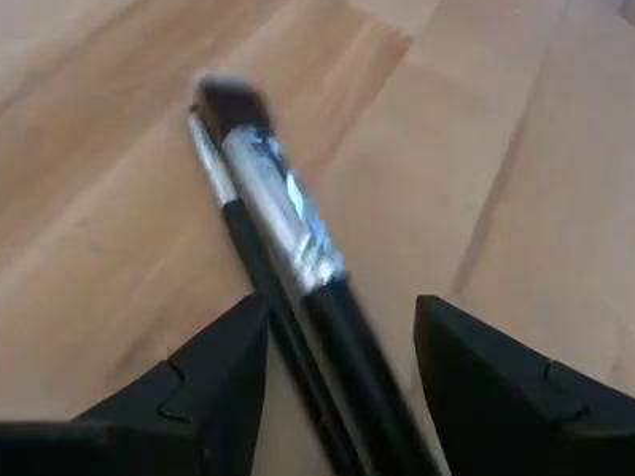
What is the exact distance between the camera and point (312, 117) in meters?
0.155

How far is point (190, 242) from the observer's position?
12.4cm

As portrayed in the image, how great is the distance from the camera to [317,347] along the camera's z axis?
0.112 metres

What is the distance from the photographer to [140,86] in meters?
0.146

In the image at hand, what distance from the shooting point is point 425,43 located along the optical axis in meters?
0.185

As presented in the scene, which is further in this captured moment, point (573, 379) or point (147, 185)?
point (147, 185)

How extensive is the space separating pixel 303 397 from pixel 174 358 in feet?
0.139

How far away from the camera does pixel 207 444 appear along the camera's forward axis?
0.061m

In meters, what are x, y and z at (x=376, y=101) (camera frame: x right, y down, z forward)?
(0.019, -0.044, 0.164)

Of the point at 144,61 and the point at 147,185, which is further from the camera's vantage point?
the point at 144,61

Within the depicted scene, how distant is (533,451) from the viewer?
0.065 metres

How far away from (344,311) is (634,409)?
0.060m

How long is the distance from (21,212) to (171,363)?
7.1cm

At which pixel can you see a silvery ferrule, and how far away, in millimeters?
(292,234), 120 millimeters

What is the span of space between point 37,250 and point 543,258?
13.1 centimetres

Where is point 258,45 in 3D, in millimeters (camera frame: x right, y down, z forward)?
(-19, -62, 166)

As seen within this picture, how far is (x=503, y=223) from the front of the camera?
0.150m

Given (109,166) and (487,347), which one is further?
(109,166)
